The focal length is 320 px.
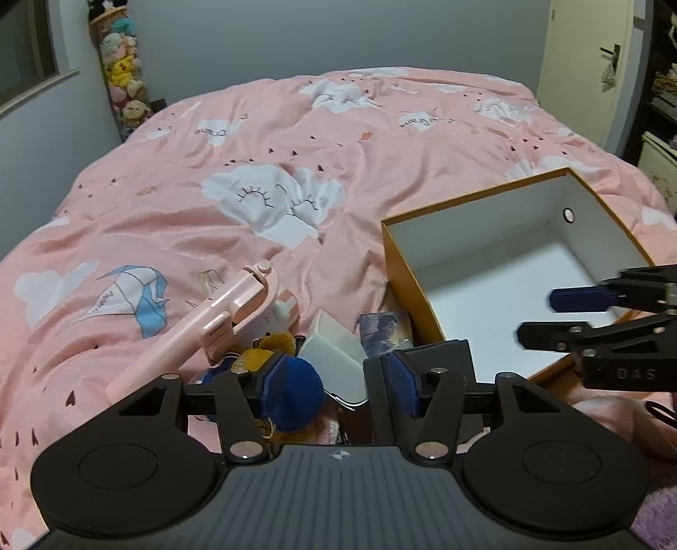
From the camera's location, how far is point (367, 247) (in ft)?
1.384

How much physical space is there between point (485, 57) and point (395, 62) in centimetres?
72.2

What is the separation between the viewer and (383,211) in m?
0.448

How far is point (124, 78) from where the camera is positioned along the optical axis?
137.4 centimetres

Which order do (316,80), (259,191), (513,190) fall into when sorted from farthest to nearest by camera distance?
(316,80)
(259,191)
(513,190)

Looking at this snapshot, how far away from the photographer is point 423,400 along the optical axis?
92 millimetres

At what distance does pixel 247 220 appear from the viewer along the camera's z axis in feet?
1.499

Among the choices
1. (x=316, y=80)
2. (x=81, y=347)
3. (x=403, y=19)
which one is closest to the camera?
(x=81, y=347)

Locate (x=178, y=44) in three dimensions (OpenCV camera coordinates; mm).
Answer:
(-1088, -1588, 1445)

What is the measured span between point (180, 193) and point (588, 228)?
2.033 ft

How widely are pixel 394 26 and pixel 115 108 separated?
200.1cm

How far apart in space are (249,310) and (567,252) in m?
0.457

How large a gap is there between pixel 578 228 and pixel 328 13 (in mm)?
2044

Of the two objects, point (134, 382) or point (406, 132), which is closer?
point (134, 382)

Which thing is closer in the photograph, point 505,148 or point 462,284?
point 462,284

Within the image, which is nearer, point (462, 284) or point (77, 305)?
point (77, 305)

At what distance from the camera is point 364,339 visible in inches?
13.64

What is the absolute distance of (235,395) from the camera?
0.084 metres

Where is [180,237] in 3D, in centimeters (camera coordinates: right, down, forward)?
(-22.0, -5.9, 39.1)

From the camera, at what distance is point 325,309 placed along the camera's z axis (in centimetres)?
36.6

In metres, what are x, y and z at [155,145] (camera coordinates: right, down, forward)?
(-0.488, -0.357, 0.668)

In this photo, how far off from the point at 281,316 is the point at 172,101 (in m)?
2.295

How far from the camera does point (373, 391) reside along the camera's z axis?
0.190 metres
